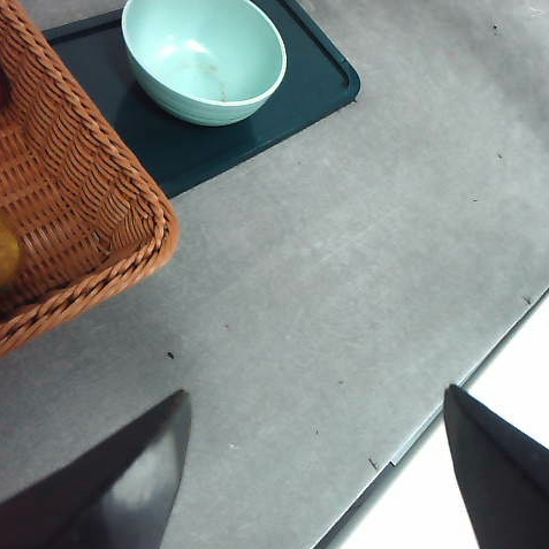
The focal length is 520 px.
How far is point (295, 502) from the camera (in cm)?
34.0
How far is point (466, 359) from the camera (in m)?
0.432
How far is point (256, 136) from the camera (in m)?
0.441
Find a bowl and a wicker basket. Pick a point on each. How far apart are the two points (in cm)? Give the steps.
Bowl: pixel (207, 58), depth ≈ 44.9 cm
Wicker basket: pixel (94, 223), depth ≈ 34.8 cm
Difference in the image plane ≈ 16.1 cm
Depth difference = 44.9 - 34.8 = 10.1 cm
Straight-line distance = √(difference in the image plane² + depth difference²) = √(16.1² + 10.1²) = 19.0 cm
